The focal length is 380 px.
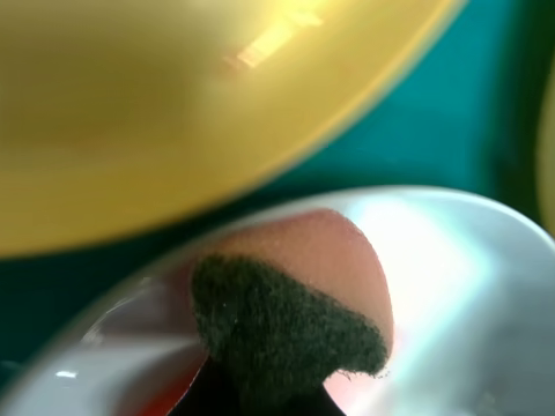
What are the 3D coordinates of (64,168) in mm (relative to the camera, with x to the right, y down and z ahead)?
(-47, -9, 79)

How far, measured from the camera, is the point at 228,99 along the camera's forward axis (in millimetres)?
85

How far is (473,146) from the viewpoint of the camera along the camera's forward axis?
4.47 inches

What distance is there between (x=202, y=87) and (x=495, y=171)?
93 mm

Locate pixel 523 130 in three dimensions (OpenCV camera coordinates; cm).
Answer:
(7.4, -2.4, 11.7)

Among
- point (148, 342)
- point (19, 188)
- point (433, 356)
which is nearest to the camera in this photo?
point (19, 188)

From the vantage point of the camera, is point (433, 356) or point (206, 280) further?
point (433, 356)

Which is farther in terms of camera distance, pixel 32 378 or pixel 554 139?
pixel 554 139

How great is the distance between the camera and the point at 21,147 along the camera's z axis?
0.243 feet

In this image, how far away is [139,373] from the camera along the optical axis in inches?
4.02

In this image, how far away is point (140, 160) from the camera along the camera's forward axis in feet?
0.275

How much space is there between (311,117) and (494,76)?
57mm

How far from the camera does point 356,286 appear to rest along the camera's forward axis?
97 millimetres

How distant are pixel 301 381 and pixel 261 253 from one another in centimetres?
3.1

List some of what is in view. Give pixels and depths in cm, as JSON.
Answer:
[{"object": "sponge", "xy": [282, 324], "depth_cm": 7.9}]

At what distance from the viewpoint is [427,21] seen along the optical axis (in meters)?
0.090

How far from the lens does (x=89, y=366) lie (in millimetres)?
97

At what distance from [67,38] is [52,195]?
33 millimetres
